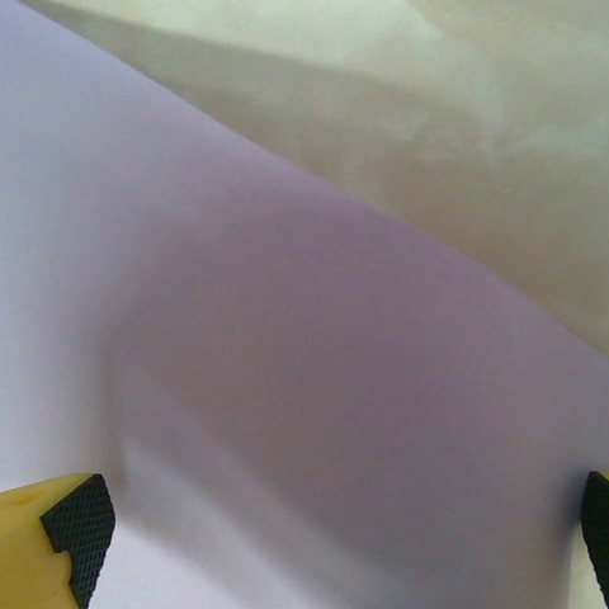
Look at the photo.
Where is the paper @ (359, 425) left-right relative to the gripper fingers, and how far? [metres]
right 0.002 m
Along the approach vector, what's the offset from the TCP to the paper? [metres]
0.007 m
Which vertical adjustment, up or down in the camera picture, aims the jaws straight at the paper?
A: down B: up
B
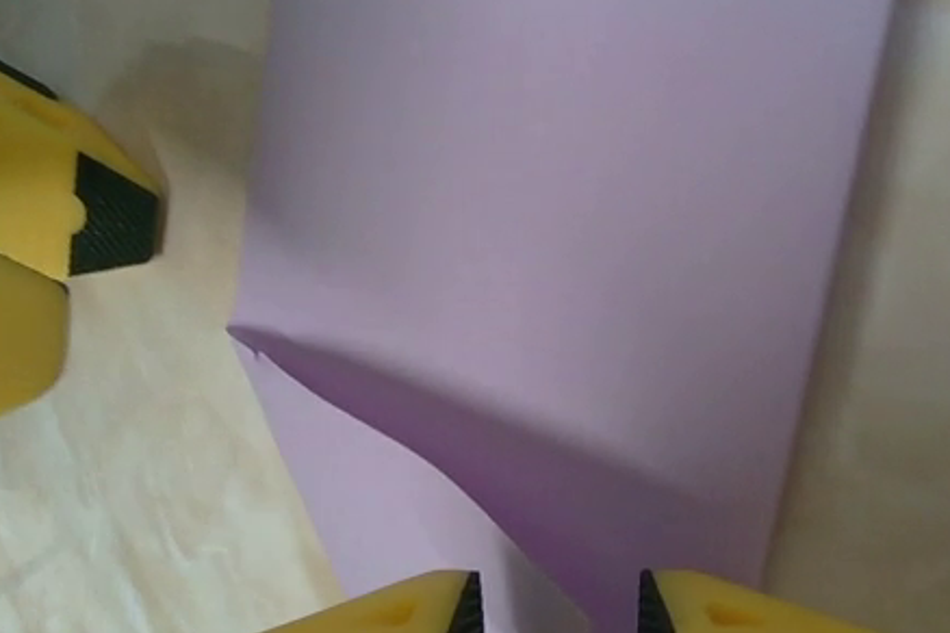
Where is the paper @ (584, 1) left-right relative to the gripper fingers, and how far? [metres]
right 0.003 m
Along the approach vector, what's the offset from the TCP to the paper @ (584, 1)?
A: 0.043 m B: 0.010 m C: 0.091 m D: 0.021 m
A
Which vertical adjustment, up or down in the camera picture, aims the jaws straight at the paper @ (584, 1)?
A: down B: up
B
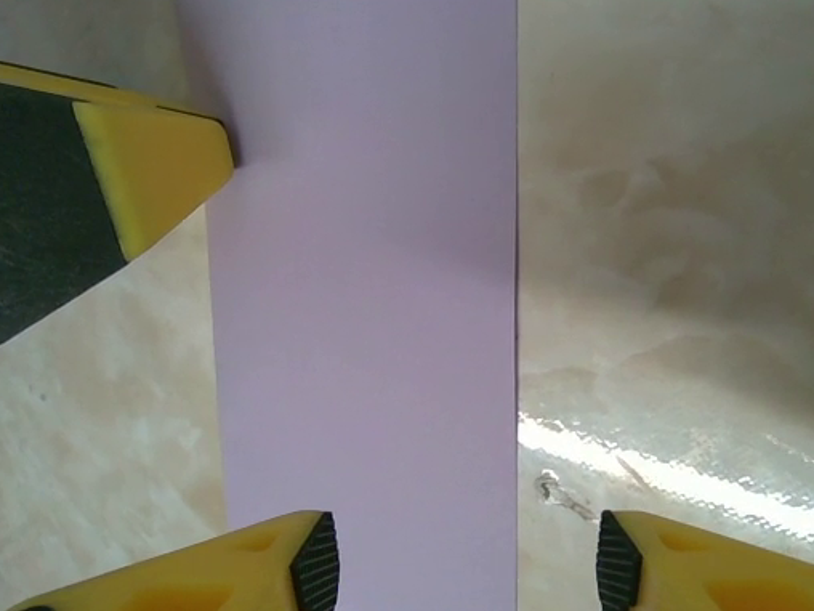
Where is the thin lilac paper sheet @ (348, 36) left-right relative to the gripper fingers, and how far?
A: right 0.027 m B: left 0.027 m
B
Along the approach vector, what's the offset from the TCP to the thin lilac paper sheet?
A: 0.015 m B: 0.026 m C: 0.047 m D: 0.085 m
D
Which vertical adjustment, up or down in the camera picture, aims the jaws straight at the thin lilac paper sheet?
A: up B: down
A
